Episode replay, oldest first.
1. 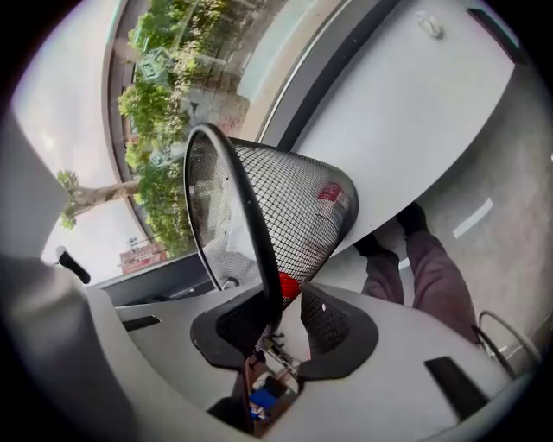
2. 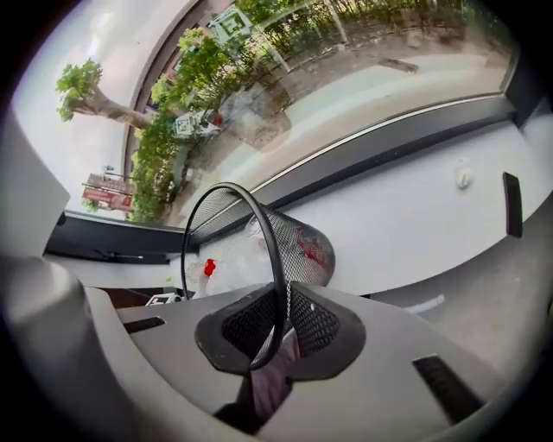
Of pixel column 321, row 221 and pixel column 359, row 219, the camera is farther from pixel column 321, row 221.
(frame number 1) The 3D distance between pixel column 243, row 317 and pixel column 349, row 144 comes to 323 mm.
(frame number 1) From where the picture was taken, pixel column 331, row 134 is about 254 mm away.
